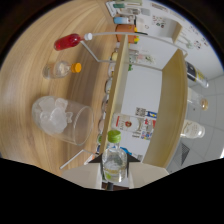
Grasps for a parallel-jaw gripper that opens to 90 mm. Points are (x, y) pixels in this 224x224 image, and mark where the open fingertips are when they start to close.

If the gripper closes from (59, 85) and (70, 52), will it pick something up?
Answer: Yes

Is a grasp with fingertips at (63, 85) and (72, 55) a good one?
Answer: Yes

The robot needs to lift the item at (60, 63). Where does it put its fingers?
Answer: [[60, 85], [70, 53]]

